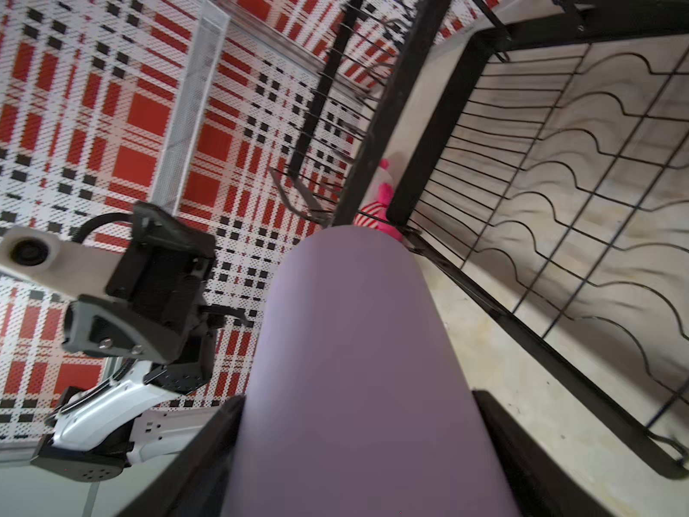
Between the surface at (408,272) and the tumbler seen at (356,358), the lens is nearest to the tumbler seen at (356,358).
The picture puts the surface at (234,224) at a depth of 802 mm.
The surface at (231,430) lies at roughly 84 mm from the camera.
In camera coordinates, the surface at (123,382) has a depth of 395 mm.
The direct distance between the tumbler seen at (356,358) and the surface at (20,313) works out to 899 mm.
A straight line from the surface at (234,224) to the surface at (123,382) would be 471 mm long.
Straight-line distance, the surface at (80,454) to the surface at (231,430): 523 mm.
